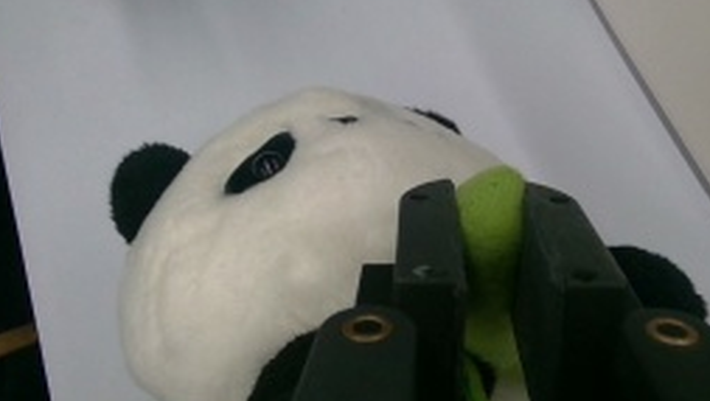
1. How far is point (35,239) located from point (658,178)?
A. 21.1cm
B. 32.0cm
B
2. Which sits closer to the camera, point (35,239) or point (9,354), in this frame?
A. point (9,354)
B. point (35,239)
B
3. If I'm looking through this camera, how far away is point (658,178)?
A. 31.6cm
B. 18.2cm
C. 10.5cm
A
4. Please tell me the depth of point (181,60) as seen from the camera.
A. 35.7cm
B. 125.5cm
C. 67.0cm
D. 235.2cm
A
5. Compute the depth of point (18,379) in camera coordinates.
A. 83.2cm
B. 37.9cm
B
